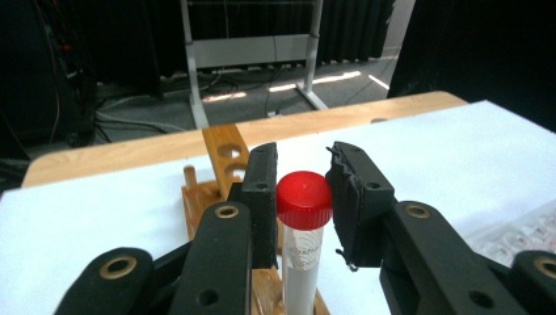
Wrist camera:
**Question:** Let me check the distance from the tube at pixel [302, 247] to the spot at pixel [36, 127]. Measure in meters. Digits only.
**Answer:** 1.490

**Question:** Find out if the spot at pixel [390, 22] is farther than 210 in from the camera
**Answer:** nope

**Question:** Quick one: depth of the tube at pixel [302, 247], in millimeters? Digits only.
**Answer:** 97

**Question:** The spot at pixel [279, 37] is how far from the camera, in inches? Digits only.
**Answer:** 65.8

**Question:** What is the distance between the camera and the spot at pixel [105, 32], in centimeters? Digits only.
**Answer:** 150.2

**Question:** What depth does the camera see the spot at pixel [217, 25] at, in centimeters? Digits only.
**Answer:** 180.3

